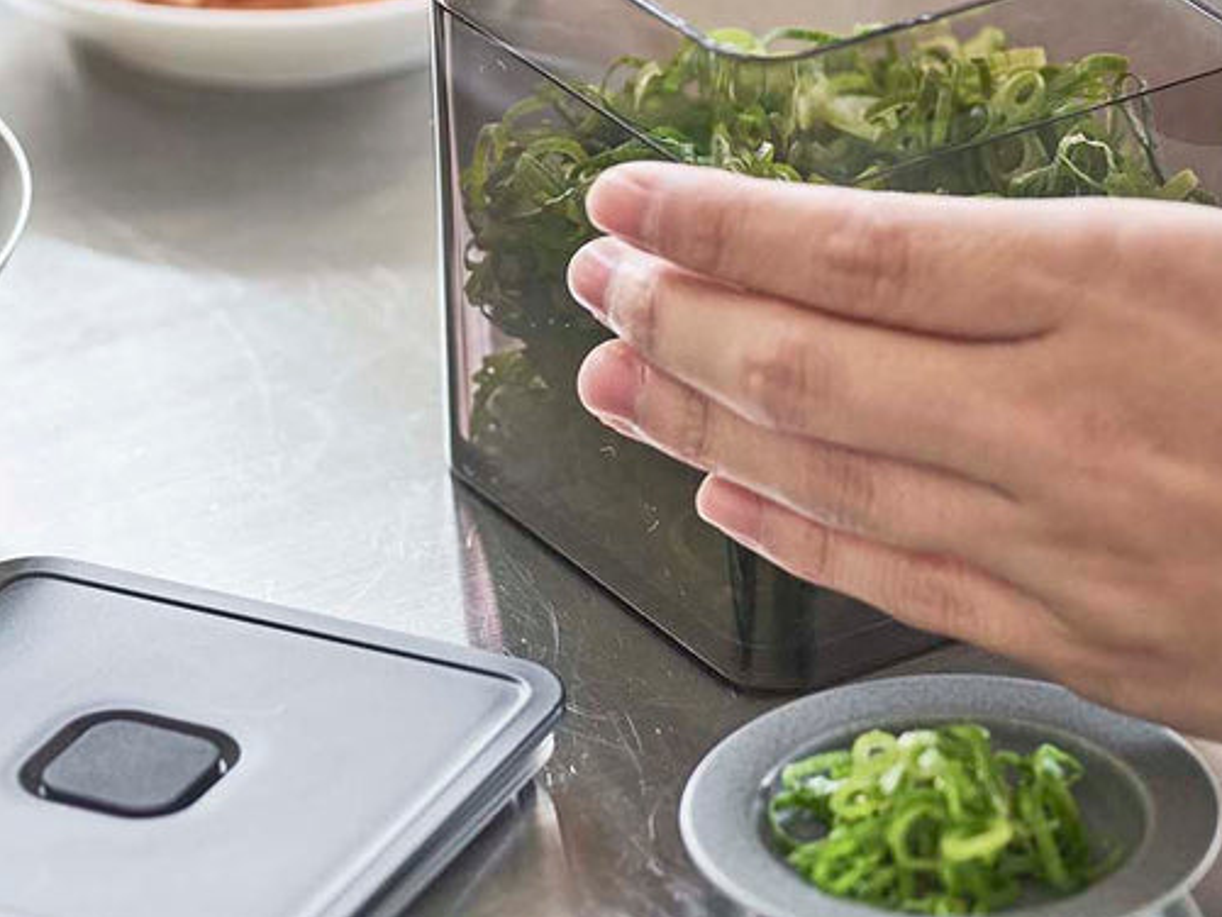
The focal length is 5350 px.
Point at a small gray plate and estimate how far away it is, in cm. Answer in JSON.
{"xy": [1013, 710], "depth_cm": 86.9}
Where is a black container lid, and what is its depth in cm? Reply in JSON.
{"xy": [128, 793], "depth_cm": 85.9}
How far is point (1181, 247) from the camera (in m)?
0.825
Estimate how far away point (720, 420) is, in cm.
86.6
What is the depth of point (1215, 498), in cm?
82.1
